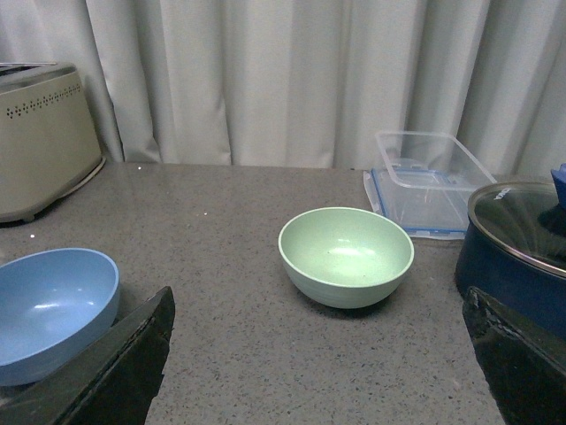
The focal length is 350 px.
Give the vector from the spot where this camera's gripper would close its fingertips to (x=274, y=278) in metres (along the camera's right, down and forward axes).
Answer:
(-0.018, 0.047, 0.299)

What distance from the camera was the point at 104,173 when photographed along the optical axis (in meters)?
0.670

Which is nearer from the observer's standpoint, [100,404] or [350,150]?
[100,404]

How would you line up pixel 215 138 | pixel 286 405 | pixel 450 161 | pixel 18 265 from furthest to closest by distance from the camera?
pixel 215 138
pixel 450 161
pixel 18 265
pixel 286 405

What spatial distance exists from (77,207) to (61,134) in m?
0.119

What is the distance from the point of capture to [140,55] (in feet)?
1.980

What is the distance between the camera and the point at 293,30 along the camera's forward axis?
21.41 inches

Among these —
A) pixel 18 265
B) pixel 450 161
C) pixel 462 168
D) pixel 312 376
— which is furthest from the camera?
pixel 450 161

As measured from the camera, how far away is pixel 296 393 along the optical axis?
0.278 meters

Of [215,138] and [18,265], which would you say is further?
[215,138]

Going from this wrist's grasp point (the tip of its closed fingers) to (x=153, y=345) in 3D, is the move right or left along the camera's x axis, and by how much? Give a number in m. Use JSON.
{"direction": "left", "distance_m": 0.040}

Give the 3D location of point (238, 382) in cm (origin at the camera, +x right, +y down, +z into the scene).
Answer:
(-3.7, 13.6, 28.7)

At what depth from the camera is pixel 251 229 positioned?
487 millimetres

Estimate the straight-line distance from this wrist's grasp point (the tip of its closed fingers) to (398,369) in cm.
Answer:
24.0

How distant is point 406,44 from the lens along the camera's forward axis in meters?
0.546

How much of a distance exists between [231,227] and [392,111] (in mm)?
346

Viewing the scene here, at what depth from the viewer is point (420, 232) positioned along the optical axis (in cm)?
46.1

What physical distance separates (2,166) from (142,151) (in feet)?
0.828

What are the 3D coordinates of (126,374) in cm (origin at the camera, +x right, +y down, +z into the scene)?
(-3.5, 3.4, 7.7)

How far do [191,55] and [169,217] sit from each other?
0.885 ft

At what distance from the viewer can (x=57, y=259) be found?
1.153 feet

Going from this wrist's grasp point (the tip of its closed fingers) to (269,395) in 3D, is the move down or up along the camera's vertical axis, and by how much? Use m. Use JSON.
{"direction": "down", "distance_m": 0.118}

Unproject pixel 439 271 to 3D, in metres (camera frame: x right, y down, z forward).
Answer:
(0.182, 0.063, 0.408)

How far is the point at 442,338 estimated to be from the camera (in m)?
0.324

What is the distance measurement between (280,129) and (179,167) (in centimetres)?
21.1

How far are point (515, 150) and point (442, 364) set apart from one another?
0.507m

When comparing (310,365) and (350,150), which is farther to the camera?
(350,150)
